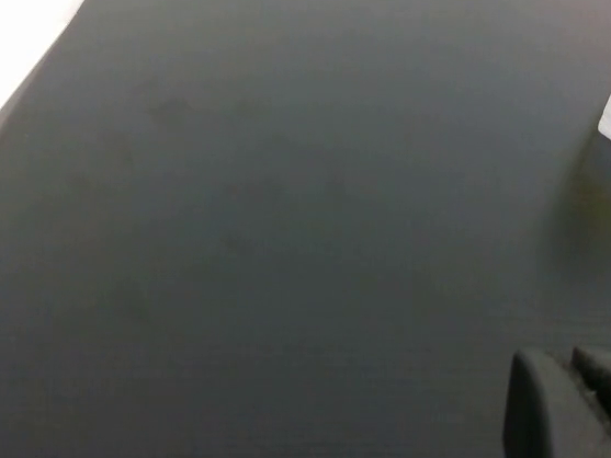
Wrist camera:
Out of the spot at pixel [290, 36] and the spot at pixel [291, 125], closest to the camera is the spot at pixel [291, 125].
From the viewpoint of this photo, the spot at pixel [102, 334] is 24.3 centimeters away.
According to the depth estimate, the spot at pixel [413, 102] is 38.6 centimeters from the camera.
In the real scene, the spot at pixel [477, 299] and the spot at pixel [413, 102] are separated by 15.8 centimeters, point to point.
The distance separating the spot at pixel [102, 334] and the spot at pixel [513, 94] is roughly 27.8 centimeters.
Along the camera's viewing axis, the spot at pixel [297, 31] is 45.5 centimeters out.
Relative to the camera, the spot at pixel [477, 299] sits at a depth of 26.5 centimeters.
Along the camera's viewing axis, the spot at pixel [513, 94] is 39.8 centimeters out.
